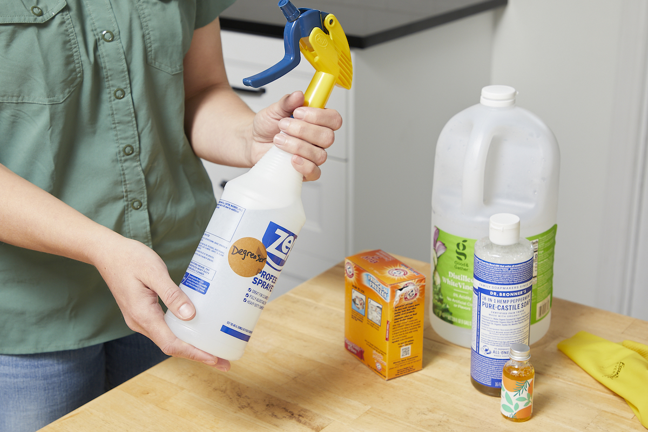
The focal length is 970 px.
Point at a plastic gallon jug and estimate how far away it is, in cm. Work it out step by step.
Location: (483, 188)
Edges: (470, 346), (506, 85)
Span in pixels = sqrt((506 - 470)^2 + (346 - 85)^2) = 263 px
Physical span ≈ 29.6 cm
Distance = focal length * physical span / span in pixels = 970 * 29.6 / 263 = 109.2 cm
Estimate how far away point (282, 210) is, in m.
0.907
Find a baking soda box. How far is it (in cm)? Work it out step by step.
Location: (384, 314)
Edges: (372, 251), (395, 377)
Span in pixels = sqrt((395 - 372)^2 + (377 - 251)^2) = 128 px
Physical span ≈ 13.7 cm
Distance = focal length * physical span / span in pixels = 970 * 13.7 / 128 = 103.8 cm
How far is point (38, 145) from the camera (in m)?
1.020
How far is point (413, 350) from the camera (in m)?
1.046
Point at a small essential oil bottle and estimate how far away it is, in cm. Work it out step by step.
Location: (518, 385)
Edges: (515, 421), (519, 343)
Span in pixels = sqrt((519 - 515)^2 + (421 - 343)^2) = 78 px
Physical span ≈ 7.7 cm
Distance = focal length * physical span / span in pixels = 970 * 7.7 / 78 = 95.8 cm
